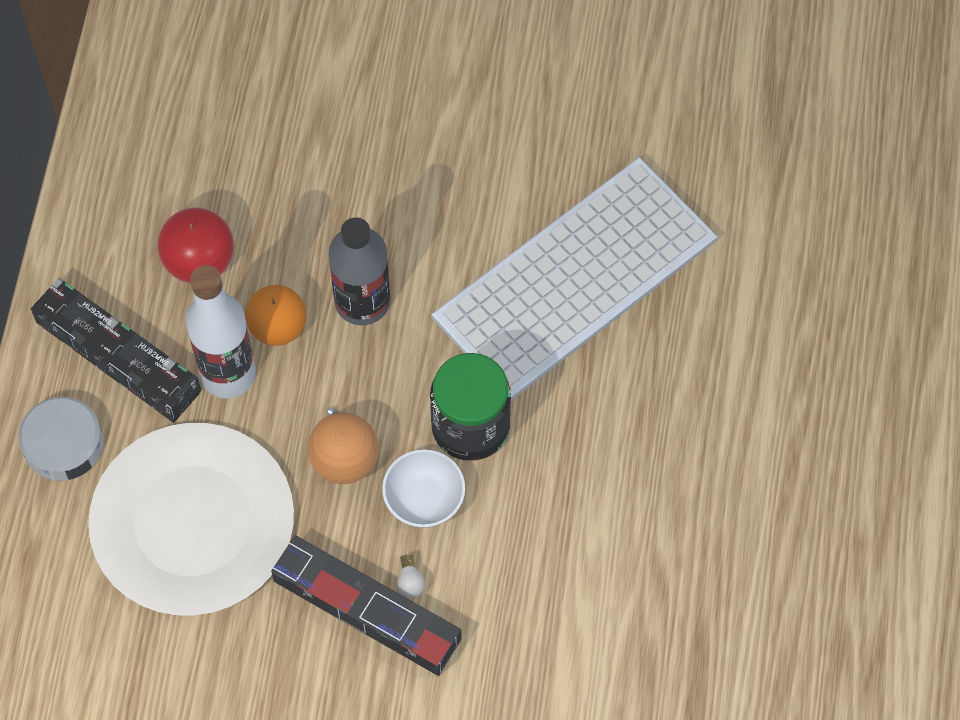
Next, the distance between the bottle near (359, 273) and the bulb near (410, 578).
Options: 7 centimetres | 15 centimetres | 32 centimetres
32 centimetres
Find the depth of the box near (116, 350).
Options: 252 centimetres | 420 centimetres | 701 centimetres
252 centimetres
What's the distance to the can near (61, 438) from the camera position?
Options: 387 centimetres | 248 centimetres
248 centimetres
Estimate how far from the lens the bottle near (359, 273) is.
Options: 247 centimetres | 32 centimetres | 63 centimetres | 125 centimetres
247 centimetres
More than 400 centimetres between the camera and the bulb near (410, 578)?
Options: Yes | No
No
